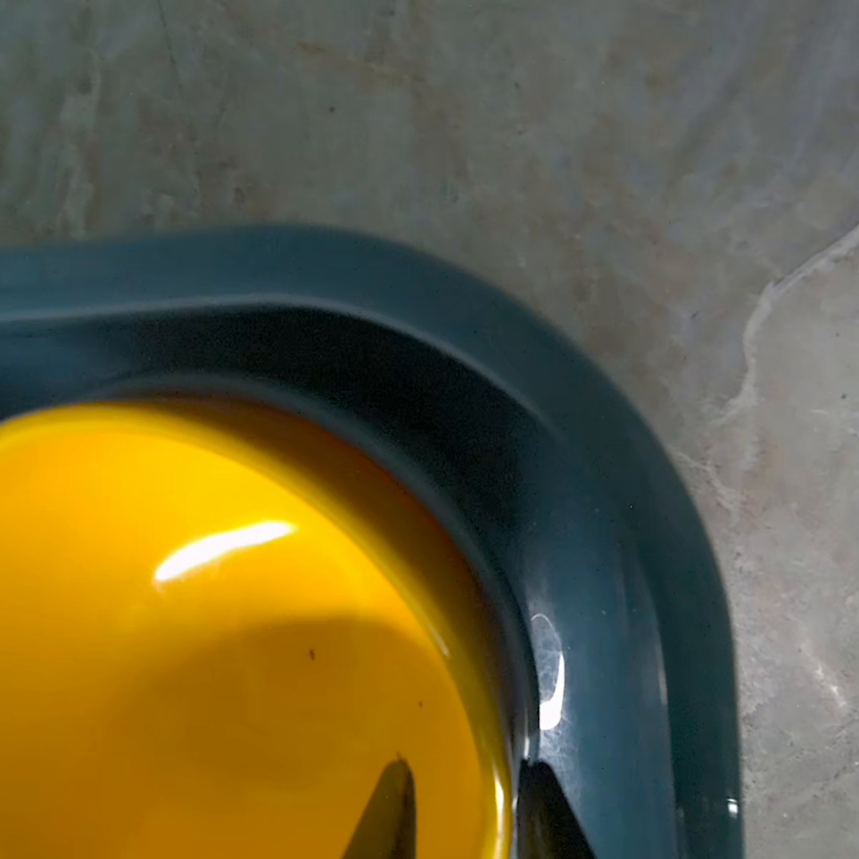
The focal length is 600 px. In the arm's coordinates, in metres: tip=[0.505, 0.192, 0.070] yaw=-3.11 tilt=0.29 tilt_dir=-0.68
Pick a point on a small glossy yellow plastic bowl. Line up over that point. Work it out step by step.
Small glossy yellow plastic bowl: at (159, 666)
Going straight down, the gripper lands at: (511, 597)
Error right in the picture ≈ -0.075 m
Error up in the picture ≈ -0.007 m
Picture right, in the arm's axes = (cos(yaw), sin(yaw)) = (cos(-3.11), sin(-3.11)) = (-1.000, -0.032)
Picture up, in the arm's axes = (-sin(yaw), cos(yaw)) = (0.032, -1.000)
Move = error right × picture right + error up × picture up = -0.075 × (-1.000, -0.032) + (-0.007) × (0.032, -1.000) = (0.075, 0.009) m
New position = tip + move = (0.505, 0.192) + (0.075, 0.009) = (0.580, 0.201) m
Distance to move = √(0.075² + 0.009²) = 0.076 m
Lined up to begin with (within 0.02 m)? 0.076 ≥ 0.02, so no
